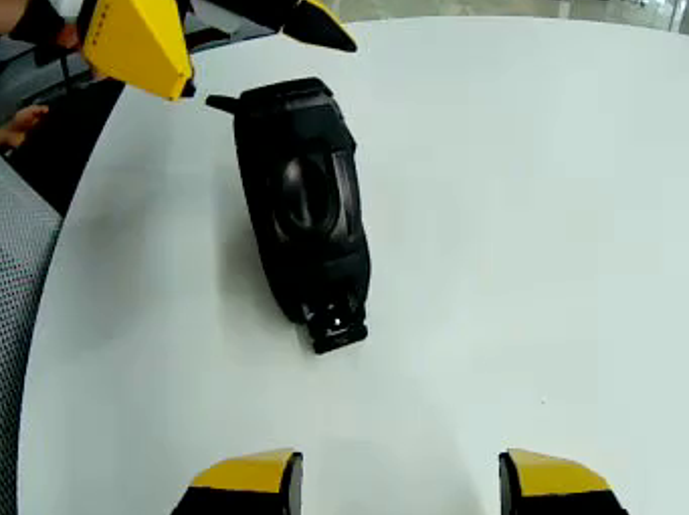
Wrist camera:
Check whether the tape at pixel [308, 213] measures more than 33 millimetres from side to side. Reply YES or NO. YES
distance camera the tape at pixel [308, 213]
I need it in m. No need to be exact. 0.16 metres
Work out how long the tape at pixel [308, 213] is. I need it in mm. 114 millimetres
